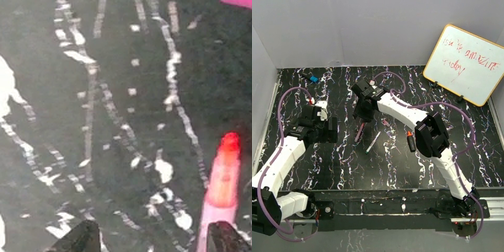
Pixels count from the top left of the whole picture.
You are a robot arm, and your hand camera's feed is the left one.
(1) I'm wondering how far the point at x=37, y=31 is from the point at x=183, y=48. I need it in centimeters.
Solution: Around 5.1 centimeters.
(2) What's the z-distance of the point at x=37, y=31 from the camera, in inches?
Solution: Roughly 7.2 inches.
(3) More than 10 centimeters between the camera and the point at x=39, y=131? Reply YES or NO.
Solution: YES
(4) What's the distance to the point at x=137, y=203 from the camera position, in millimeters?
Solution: That's 201 millimeters.
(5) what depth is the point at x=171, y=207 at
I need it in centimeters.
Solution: Close to 19.5 centimeters.
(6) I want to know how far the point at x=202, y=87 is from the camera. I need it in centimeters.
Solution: Maybe 16.7 centimeters.
